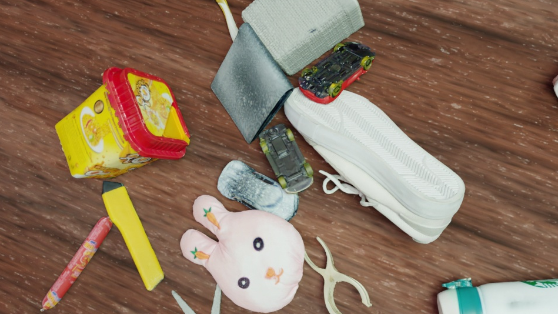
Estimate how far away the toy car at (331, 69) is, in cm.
64.1
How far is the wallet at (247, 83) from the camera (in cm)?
64.4
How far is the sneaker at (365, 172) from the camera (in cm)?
61.8
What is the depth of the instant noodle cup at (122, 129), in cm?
66.3
